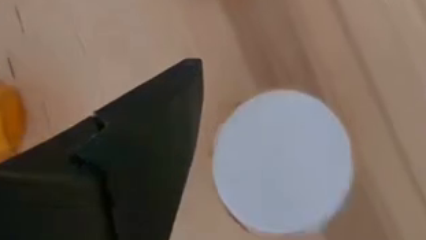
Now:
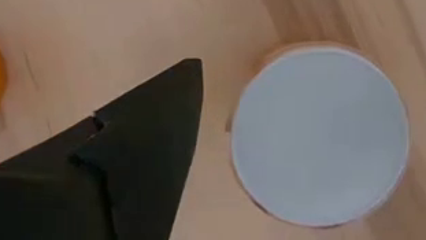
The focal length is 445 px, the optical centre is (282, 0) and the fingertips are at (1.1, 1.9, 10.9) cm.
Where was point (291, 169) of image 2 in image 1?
[260, 186]
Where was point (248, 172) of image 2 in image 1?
[226, 189]
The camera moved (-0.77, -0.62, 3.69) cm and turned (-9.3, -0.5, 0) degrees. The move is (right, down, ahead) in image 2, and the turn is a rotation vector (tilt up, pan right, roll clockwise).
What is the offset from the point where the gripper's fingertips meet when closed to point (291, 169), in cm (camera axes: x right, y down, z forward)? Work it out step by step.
Match in image 1: (260, 186)
Lens distortion: small
Without the rotation = (260, 186) rotated by (9.3, 0.5, 0) degrees = (265, 106)
Shift in y = 106 − 169 = -63 px
Pixels from centre = 106 − 0 = 106 px
Depth = (focal length × move down − pixels from centre × move ahead) / shift = (445 × (-0.62) − 106 × 3.69) / (-63) = (-275.9 − 391.14) / (-63) = -667.04 / (-63) = 10.6 cm
Right of the camera = (x − centre x) × depth / focal length = (291 − 282) × 10.6 / 445 = 0.2 cm
Down from the camera = (y − centre y) × depth / focal length = (169 − 0) × 10.6 / 445 = 4.0 cm
From the fingertips = (right, down, depth) − fingertips = (0.2, 4.0, 10.6) − (1.1, 1.9, 10.9) = (-0.9, 2.1, -0.3) cm
Between the fingers? no
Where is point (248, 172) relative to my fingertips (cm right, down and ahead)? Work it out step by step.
Match in image 1: (226, 189)
Lens distortion: small
Without the rotation = (226, 189) rotated by (9.3, 0.5, 0) degrees = (233, 108)
Shift in y = 108 − 172 = -64 px
Pixels from centre = 108 − 0 = 108 px
Depth = (focal length × move down − pixels from centre × move ahead) / shift = (445 × (-0.62) − 108 × 3.69) / (-64) = (-275.9 − 398.52) / (-64) = -674.42 / (-64) = 10.5 cm
Right of the camera = (x − centre x) × depth / focal length = (248 − 282) × 10.5 / 445 = -0.8 cm
Down from the camera = (y − centre y) × depth / focal length = (172 − 0) × 10.5 / 445 = 4.1 cm
From the fingertips = (right, down, depth) − fingertips = (-0.8, 4.1, 10.5) − (1.1, 1.9, 10.9) = (-1.9, 2.2, -0.4) cm
Between the fingers? no
